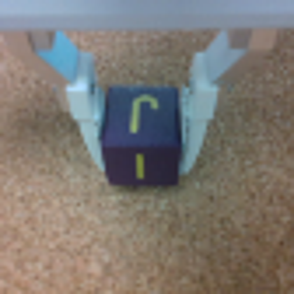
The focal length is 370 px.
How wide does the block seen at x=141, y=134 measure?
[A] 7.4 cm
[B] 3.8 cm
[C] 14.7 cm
B
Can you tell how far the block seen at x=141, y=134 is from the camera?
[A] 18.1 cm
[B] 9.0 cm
A
